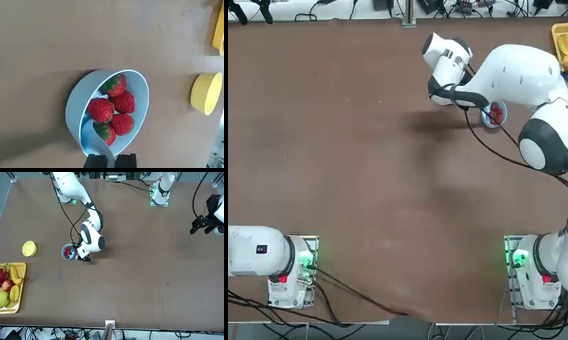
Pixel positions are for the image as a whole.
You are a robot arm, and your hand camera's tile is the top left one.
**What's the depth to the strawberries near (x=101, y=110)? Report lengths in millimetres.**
Maybe 248 millimetres.

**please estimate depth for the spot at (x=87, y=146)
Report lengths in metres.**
About 0.21 metres from the camera.

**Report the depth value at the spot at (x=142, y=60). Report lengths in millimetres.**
The camera is 334 millimetres from the spot at (x=142, y=60).

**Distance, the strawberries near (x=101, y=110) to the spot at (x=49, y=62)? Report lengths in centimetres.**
Close to 8 centimetres.

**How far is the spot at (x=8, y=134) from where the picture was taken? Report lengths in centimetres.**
The camera is 20 centimetres from the spot at (x=8, y=134).

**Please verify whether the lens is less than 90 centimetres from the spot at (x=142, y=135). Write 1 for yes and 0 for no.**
1

